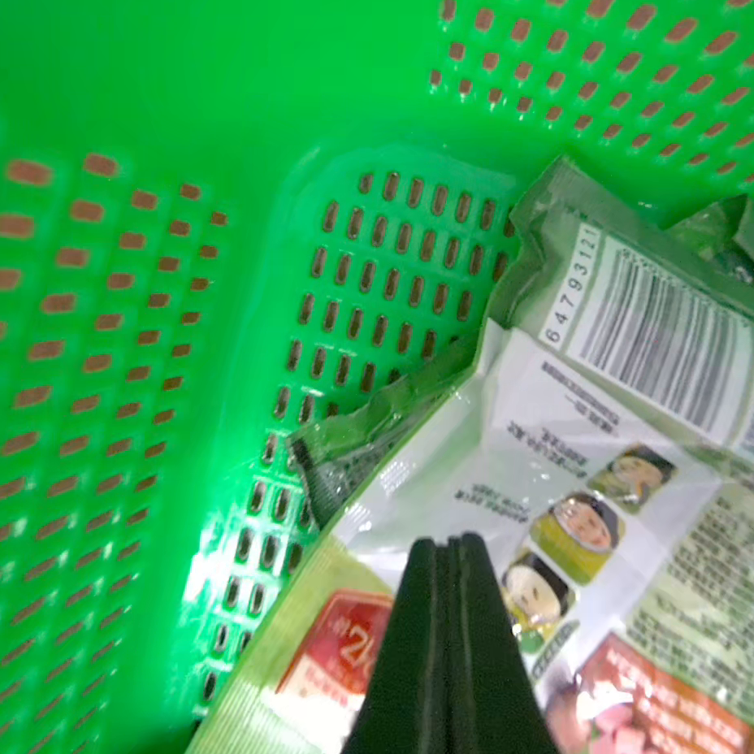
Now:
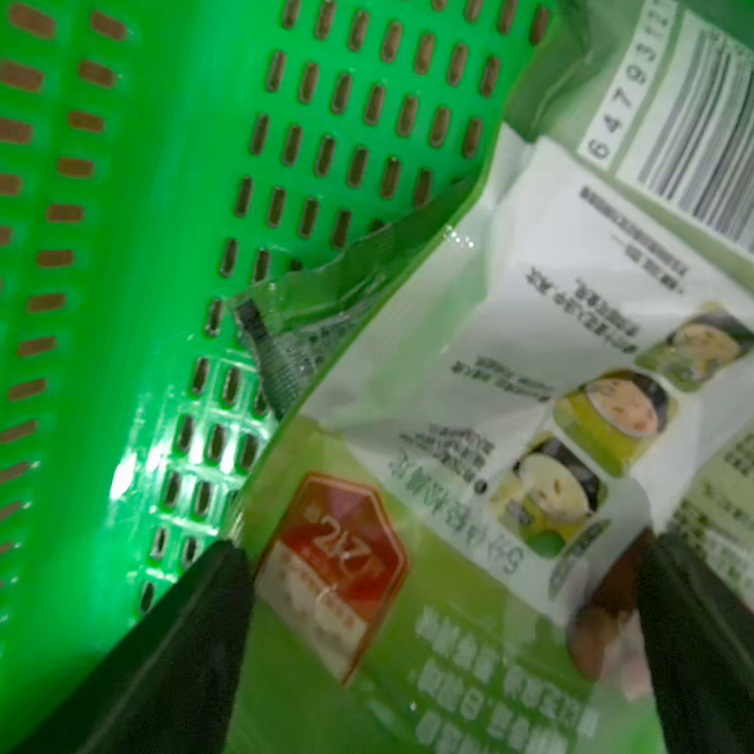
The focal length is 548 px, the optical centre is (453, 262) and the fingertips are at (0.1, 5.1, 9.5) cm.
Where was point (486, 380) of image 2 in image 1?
[479, 503]
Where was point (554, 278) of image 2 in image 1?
[526, 427]
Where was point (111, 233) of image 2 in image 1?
[200, 394]
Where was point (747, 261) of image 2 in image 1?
[660, 411]
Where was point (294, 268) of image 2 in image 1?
[332, 410]
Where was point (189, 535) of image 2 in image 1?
[245, 631]
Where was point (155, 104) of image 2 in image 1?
[233, 297]
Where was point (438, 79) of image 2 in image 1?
[438, 263]
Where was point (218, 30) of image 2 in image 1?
[285, 240]
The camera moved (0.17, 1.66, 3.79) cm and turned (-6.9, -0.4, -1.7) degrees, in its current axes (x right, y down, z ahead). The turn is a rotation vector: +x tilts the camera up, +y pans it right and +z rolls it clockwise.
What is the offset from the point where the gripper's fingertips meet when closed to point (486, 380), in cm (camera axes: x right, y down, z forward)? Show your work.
Match in image 1: (479, 503)
Lens distortion: small, but non-square pixels can throw off triangulation
Estimated depth ≈ 8.2 cm
Right of the camera ≈ 0.5 cm
Down from the camera ≈ 1.6 cm
From the fingertips = (right, down, depth) − fingertips = (0.5, 1.6, 8.2) − (0.1, 5.1, 9.5) = (0.4, -3.5, -1.3) cm
Between the fingers? no
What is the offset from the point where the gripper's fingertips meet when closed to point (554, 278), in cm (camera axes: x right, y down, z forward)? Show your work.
Match in image 1: (526, 427)
Lens distortion: small, but non-square pixels can throw off triangulation
Estimated depth ≈ 7.6 cm
Right of the camera = (x − centre x) × depth ÷ focal length = (554 − 453) × 7.6 ÷ 548 = 1.4 cm
Down from the camera = (y − centre y) × depth ÷ focal length = (278 − 262) × 7.6 ÷ 548 = 0.2 cm
From the fingertips = (right, down, depth) − fingertips = (1.4, 0.2, 7.6) − (0.1, 5.1, 9.5) = (1.3, -4.9, -1.9) cm
Between the fingers? no
